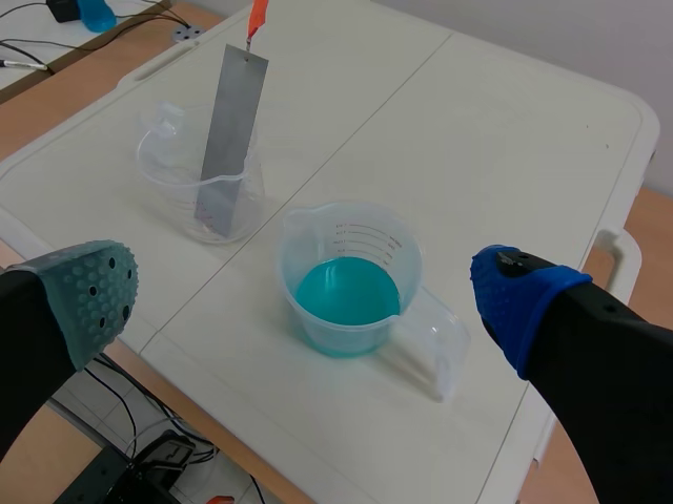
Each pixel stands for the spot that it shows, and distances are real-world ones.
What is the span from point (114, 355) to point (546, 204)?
408 millimetres

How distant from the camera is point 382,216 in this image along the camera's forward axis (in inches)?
11.14

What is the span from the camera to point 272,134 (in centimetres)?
44.9

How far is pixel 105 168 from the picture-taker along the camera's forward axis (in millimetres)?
416

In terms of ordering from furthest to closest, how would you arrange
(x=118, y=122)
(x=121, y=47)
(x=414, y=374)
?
(x=121, y=47), (x=118, y=122), (x=414, y=374)

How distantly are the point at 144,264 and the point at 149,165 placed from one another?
86 millimetres

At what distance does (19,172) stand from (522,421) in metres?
0.51

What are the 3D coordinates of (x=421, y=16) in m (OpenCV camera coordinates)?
(0.138, -0.408, 0.710)

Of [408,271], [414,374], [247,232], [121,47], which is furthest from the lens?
[121,47]

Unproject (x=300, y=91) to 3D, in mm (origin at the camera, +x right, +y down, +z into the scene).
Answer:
(-50, -188, 489)

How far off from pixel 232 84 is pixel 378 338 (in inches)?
8.82

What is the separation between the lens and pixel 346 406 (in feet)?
0.97

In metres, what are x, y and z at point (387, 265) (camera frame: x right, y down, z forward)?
(0.034, 0.011, 0.307)

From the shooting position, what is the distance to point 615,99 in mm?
493

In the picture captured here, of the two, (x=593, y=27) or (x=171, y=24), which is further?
(x=171, y=24)

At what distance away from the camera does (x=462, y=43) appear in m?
0.55

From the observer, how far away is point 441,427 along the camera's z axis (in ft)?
0.95

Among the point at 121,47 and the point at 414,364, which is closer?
the point at 414,364

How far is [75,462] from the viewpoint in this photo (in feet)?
1.50

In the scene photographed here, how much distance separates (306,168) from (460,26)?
1.503ft

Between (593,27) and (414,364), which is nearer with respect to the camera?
(414,364)

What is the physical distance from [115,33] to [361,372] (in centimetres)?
100.6

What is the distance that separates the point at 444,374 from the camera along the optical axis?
0.31 metres
